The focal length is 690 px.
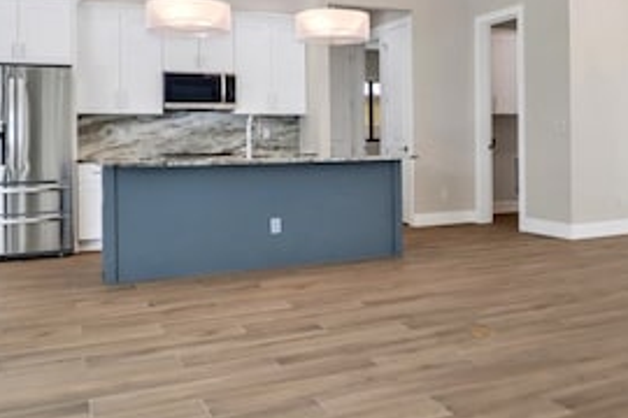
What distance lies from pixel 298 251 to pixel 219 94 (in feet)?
8.61

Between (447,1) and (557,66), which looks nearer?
(557,66)

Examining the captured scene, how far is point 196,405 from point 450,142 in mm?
5951

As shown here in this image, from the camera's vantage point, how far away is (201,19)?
214 inches

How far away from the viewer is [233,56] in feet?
25.3

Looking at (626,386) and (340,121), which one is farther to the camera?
(340,121)

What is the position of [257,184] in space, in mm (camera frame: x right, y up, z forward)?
(-416, 205, 5644)

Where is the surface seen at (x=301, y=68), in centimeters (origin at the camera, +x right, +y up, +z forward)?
(-11, 162, 792)

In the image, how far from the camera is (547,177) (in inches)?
273

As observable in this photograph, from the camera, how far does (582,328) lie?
3438 millimetres

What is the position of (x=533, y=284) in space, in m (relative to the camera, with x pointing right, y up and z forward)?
(1.52, -0.52, 4.57)

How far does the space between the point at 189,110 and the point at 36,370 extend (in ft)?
15.6

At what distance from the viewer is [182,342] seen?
12.0 ft

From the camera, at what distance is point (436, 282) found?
4832mm

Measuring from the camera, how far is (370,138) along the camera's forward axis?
981 centimetres

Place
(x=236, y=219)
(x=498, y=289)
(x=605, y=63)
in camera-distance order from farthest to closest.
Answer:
(x=605, y=63) > (x=236, y=219) > (x=498, y=289)

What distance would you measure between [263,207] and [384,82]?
398 cm

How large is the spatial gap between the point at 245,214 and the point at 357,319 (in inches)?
77.5

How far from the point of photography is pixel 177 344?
3.61 metres

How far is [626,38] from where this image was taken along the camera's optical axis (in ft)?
22.0

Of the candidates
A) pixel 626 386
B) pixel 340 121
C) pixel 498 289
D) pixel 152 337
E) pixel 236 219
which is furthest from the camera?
pixel 340 121

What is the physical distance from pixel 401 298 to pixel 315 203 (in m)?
1.65
